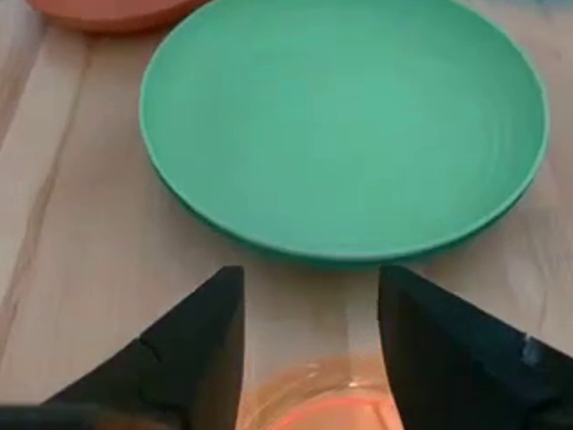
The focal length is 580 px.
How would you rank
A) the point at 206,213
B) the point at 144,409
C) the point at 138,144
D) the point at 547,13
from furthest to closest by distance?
the point at 547,13 > the point at 138,144 > the point at 206,213 > the point at 144,409

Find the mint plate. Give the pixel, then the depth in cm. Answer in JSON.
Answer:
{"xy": [343, 114], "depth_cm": 39.0}

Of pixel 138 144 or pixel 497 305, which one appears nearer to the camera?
pixel 497 305

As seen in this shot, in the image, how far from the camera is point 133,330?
0.31 meters

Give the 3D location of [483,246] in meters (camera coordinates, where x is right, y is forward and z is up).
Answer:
(0.115, 0.344, -0.018)

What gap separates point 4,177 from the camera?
0.37 meters

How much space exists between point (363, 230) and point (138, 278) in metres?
0.13

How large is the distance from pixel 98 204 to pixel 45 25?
0.21 m

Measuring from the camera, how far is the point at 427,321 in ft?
0.27

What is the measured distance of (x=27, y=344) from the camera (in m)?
0.30

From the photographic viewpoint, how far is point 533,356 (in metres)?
0.07

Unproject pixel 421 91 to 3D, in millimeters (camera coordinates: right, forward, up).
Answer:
(93, 397, 86)

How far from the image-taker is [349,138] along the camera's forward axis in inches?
14.88

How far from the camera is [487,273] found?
1.093 ft

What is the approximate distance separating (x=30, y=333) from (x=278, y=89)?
0.23 m

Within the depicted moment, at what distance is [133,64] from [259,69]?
0.11 meters

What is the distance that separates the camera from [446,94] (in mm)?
391

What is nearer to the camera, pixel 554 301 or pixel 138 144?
pixel 554 301
